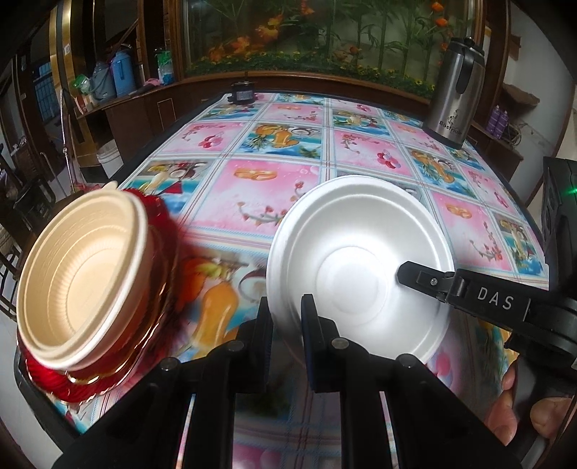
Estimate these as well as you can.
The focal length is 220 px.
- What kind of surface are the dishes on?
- A table with a colorful patterned cover
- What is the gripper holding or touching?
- A white bowl
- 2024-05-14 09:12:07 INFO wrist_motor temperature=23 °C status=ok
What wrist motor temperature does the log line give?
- 23 °C
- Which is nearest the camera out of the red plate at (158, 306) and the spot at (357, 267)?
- The red plate.
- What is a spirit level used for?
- A spirit level is used to check whether a surface is perfectly horizontal or vertical.
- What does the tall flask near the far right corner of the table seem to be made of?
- Metal, with a black top
